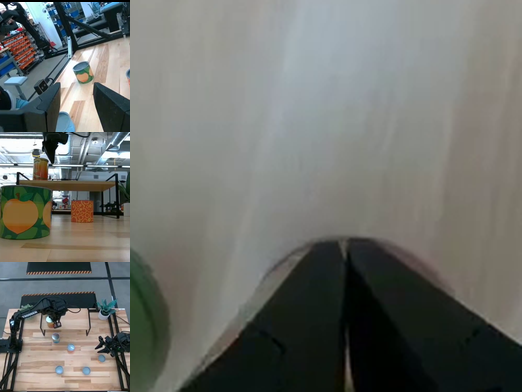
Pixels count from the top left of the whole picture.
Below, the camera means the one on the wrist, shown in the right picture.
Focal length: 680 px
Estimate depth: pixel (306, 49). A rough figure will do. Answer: 19 centimetres.
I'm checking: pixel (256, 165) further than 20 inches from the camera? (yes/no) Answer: No.
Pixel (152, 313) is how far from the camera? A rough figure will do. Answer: 21 centimetres.
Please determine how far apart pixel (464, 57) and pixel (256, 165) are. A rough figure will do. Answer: 7 centimetres.
